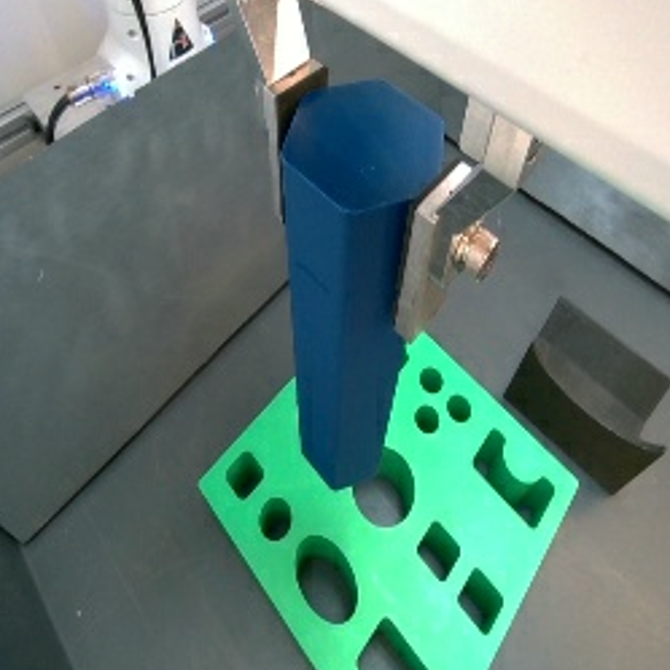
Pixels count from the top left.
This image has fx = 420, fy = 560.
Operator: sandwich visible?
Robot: no
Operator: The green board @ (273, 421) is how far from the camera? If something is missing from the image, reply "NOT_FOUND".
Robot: 37.9 centimetres
